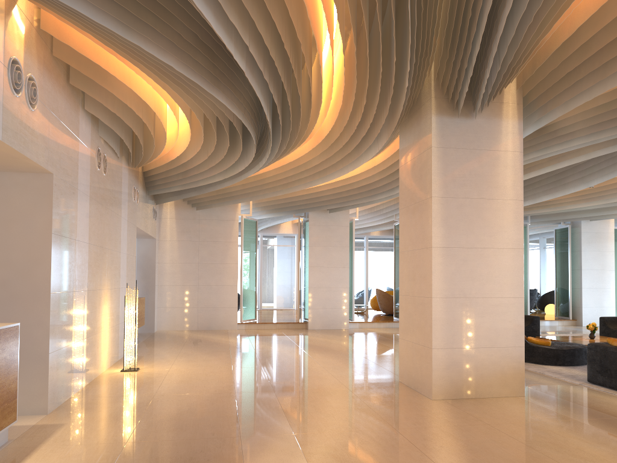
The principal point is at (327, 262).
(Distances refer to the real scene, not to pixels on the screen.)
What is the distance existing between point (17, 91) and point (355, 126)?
460 cm

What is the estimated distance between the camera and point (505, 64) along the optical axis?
18.5 feet

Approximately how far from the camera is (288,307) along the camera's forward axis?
928 inches

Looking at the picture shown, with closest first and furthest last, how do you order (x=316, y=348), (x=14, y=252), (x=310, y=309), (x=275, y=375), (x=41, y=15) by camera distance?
(x=41, y=15) < (x=14, y=252) < (x=275, y=375) < (x=316, y=348) < (x=310, y=309)

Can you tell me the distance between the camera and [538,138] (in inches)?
335

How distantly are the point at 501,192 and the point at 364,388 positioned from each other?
313cm

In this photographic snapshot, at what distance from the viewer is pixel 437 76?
6698mm

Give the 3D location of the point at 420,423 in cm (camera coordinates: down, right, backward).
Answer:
(165, 96, -546)

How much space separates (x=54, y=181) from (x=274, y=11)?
10.1ft

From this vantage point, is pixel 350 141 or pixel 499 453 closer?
pixel 499 453

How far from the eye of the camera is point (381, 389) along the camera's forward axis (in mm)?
7195

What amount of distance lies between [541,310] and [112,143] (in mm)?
19884

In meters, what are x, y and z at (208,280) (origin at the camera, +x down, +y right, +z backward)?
(0.52, -3.48, -15.72)

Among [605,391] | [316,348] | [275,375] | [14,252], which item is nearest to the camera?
[14,252]

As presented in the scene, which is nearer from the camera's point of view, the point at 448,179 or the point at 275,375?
the point at 448,179

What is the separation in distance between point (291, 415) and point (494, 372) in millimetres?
2680

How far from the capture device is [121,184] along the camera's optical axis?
9.71 m

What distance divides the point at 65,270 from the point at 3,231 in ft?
2.70

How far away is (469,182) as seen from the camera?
673cm

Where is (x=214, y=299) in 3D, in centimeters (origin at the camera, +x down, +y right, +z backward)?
(109, -332, -1573)

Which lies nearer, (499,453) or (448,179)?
(499,453)

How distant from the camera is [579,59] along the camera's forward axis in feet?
18.5

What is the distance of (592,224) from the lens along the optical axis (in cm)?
1792
